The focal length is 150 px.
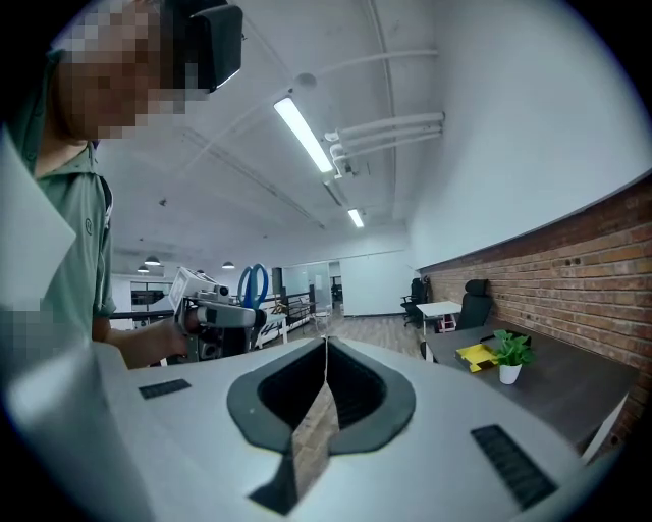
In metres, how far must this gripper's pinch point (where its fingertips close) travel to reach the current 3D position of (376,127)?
1.811

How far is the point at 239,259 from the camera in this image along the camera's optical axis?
5.257 meters

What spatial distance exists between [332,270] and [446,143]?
14.365 ft

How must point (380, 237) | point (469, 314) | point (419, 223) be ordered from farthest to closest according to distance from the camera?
point (380, 237), point (419, 223), point (469, 314)

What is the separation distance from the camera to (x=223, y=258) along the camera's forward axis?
535.6cm

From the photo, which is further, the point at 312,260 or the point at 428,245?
the point at 312,260

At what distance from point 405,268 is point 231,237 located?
5468 millimetres

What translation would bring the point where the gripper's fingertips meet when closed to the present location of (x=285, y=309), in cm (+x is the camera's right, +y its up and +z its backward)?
(-118.0, -120.8, -388.2)

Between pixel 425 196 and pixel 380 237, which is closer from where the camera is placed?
pixel 425 196

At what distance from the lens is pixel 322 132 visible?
1583mm

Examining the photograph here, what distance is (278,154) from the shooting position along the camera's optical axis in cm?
199.6

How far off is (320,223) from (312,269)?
152.6 centimetres

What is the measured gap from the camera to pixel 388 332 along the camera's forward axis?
2.994 metres

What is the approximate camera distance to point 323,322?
4.032 meters

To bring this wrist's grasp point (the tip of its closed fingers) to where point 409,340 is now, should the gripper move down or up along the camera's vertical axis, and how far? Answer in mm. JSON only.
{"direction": "down", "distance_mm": 1351}

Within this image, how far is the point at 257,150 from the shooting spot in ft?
6.067

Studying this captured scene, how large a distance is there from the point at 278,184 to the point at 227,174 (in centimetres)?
94.4

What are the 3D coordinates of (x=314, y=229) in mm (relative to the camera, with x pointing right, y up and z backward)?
(-513, 1093, -5047)

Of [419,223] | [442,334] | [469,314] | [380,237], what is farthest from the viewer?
[380,237]

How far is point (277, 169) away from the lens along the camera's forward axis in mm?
2320

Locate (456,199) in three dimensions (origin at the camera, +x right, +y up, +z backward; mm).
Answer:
(1329, 664, -1279)

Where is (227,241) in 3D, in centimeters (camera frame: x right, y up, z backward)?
(-344.8, 73.2, -464.3)

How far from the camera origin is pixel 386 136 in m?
1.297

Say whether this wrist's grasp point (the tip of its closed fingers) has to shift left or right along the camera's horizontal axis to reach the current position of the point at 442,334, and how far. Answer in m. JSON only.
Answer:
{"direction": "right", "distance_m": 0.887}

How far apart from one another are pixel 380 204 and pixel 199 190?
3.944 m

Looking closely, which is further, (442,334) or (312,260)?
(312,260)

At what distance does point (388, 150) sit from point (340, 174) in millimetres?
855
